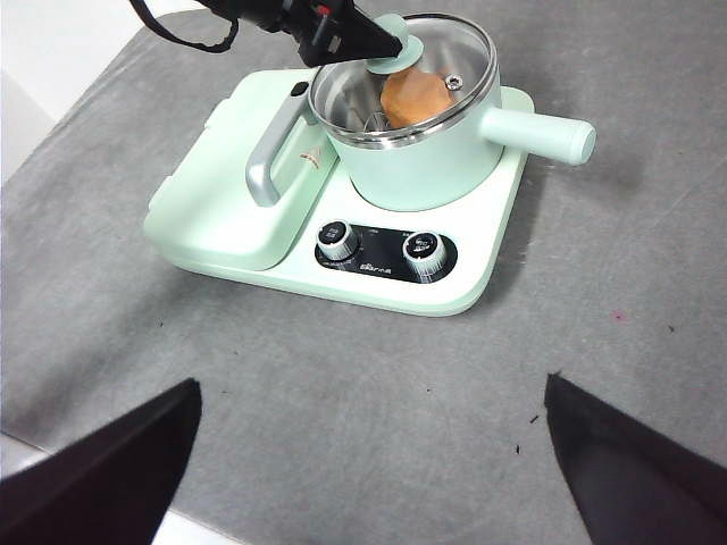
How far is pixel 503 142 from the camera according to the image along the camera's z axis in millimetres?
407

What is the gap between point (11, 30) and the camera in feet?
3.871

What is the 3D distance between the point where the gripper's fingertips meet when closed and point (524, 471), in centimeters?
29.4

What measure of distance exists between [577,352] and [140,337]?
44.3 centimetres

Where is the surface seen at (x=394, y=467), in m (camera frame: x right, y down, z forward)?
(0.017, 0.153, 0.400)

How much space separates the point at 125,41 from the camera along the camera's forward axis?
102.1 cm

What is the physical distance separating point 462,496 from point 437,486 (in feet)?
0.064

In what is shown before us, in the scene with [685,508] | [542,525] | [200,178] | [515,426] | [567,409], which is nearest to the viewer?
[685,508]

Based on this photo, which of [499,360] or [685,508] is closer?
[685,508]

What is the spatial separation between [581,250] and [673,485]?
404mm

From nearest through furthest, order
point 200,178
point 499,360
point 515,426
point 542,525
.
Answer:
point 542,525 → point 515,426 → point 499,360 → point 200,178

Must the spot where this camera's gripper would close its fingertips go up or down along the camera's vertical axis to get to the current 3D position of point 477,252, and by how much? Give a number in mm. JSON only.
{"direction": "up", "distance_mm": 45}

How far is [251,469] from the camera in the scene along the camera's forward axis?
1.432 ft

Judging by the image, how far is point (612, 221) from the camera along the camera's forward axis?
459 mm

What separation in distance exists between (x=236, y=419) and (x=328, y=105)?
29.7cm

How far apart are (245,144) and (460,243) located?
0.862ft

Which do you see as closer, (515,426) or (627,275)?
(515,426)

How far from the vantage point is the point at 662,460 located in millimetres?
82

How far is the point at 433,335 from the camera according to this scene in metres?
0.453

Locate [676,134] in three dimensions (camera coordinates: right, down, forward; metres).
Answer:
(0.288, -0.130, 0.488)

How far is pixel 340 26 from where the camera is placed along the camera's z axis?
0.373 meters

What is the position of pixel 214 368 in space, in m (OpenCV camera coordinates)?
(-0.156, 0.097, 0.507)

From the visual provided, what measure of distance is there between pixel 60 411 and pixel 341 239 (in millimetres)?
358

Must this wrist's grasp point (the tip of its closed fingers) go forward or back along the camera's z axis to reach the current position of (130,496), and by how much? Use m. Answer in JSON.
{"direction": "back", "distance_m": 0.030}

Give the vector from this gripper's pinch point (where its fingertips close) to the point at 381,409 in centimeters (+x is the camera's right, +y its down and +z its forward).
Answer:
(0.6, 8.7, 30.7)

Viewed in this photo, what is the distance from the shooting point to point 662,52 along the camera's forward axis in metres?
0.552

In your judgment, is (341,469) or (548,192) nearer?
(341,469)
